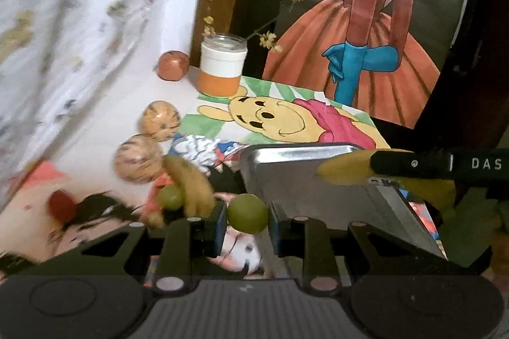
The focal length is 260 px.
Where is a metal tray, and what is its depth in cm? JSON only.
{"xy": [278, 174], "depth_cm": 32.9}
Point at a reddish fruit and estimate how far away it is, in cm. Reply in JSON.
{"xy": [62, 207], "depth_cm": 19.1}
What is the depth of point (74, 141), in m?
0.290
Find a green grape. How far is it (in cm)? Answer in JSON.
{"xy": [247, 212], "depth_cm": 14.5}
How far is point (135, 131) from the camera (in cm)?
34.3
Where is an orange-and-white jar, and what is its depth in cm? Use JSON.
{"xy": [223, 52], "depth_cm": 43.0}
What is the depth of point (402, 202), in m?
0.296
